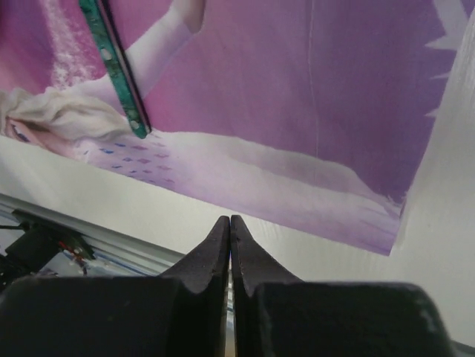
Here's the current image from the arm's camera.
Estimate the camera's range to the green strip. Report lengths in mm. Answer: 150
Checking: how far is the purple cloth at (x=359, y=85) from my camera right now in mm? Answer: 111
